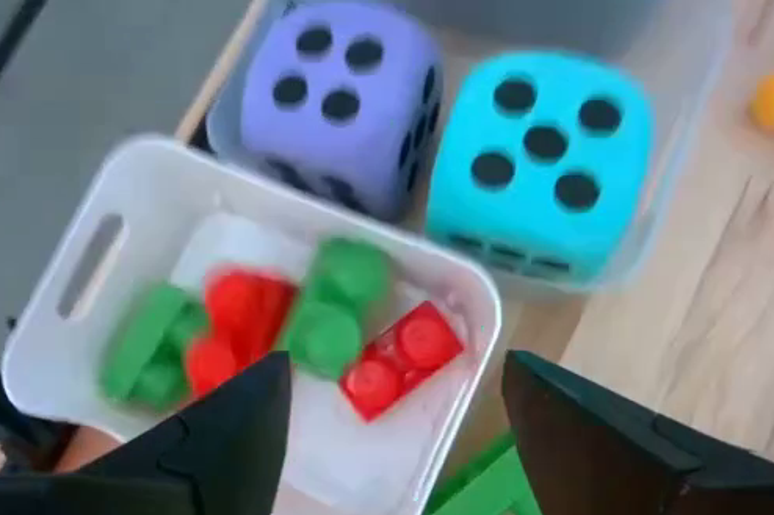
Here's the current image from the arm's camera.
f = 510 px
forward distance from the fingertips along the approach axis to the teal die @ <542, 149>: 107mm
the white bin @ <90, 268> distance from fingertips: 211mm
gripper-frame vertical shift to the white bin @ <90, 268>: Down: 24mm
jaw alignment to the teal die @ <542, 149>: Right: 61mm, up: 38mm
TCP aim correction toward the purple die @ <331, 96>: Left: 23mm, up: 58mm
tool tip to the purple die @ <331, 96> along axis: 137mm
